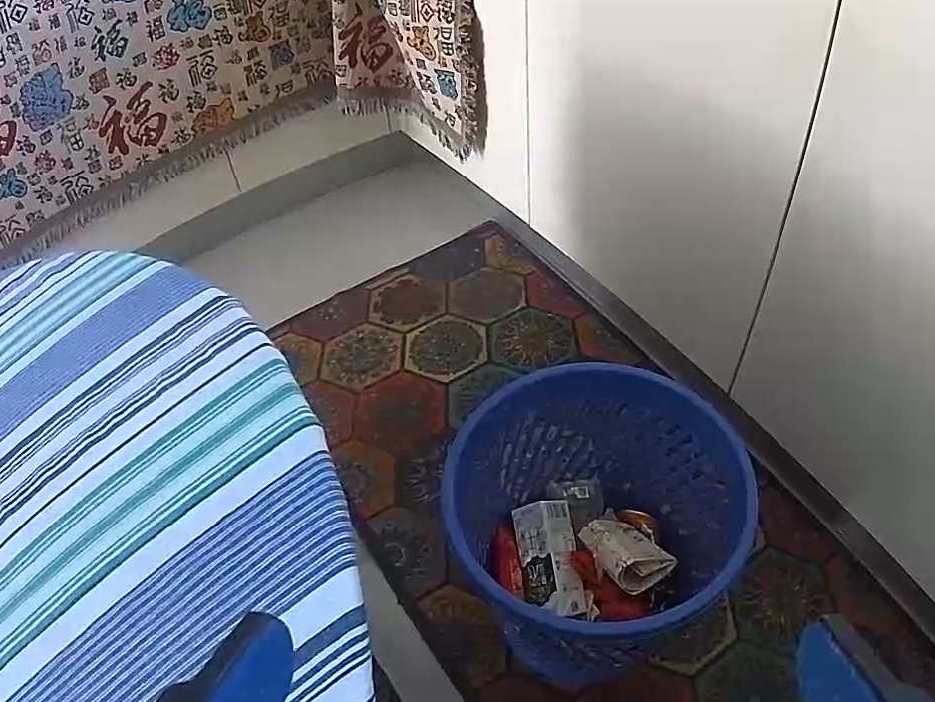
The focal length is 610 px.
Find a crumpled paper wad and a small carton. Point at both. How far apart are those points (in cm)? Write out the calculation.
Crumpled paper wad: at (635, 556), depth ≈ 59.0 cm
Small carton: at (543, 548), depth ≈ 63.3 cm
Gap across the image ≈ 9.0 cm
Depth gap = 63.3 − 59.0 = 4.3 cm
Straight-line distance = √(gap across the image² + depth gap²) = √(9.0² + 4.3²) = 10.0 cm
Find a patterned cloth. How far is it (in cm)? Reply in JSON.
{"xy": [106, 44], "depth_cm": 61.7}
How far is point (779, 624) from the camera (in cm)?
66.1
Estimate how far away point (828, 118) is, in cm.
41.7
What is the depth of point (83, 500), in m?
0.227
